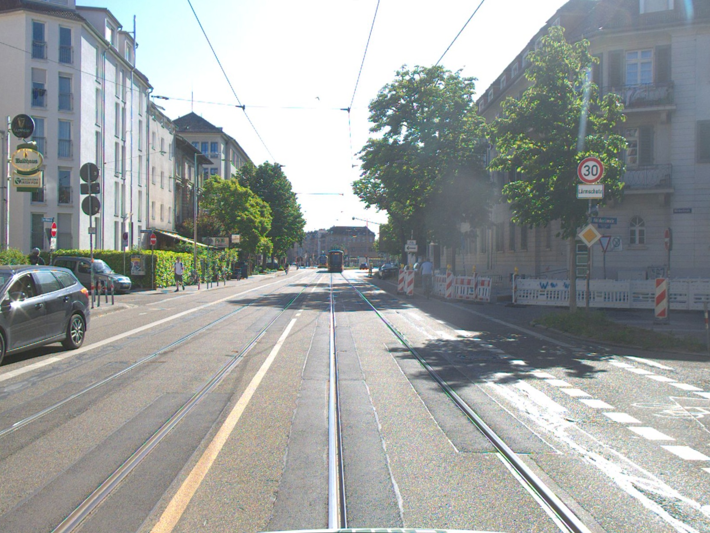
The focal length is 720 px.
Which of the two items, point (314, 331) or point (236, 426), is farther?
point (314, 331)

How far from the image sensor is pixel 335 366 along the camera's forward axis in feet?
36.3

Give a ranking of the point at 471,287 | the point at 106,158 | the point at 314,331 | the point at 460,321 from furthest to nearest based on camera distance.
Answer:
1. the point at 106,158
2. the point at 471,287
3. the point at 460,321
4. the point at 314,331

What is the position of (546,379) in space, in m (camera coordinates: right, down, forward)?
(2.57, 1.45, 9.64)

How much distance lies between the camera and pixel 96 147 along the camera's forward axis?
1829 inches

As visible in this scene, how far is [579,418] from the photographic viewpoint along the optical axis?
730 centimetres

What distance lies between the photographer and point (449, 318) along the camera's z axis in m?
19.9

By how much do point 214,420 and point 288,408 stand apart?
911 millimetres

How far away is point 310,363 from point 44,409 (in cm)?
428

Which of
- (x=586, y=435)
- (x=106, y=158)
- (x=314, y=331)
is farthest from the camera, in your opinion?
(x=106, y=158)

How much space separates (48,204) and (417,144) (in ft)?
72.6

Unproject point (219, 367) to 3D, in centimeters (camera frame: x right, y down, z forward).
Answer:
(-202, 143, 1072)

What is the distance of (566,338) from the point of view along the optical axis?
609 inches

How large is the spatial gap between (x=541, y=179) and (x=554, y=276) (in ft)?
50.8

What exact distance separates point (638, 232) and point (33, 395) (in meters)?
28.2

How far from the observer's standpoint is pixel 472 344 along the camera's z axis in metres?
13.6

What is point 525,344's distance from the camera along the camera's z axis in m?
14.0

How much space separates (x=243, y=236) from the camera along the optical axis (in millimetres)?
75155

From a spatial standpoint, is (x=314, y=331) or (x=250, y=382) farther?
(x=314, y=331)

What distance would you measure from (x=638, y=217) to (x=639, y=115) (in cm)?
421

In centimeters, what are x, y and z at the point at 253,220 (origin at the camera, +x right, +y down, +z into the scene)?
(-1071, -462, 7532)

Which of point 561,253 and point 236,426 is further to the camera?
point 561,253

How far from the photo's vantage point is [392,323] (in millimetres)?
18699
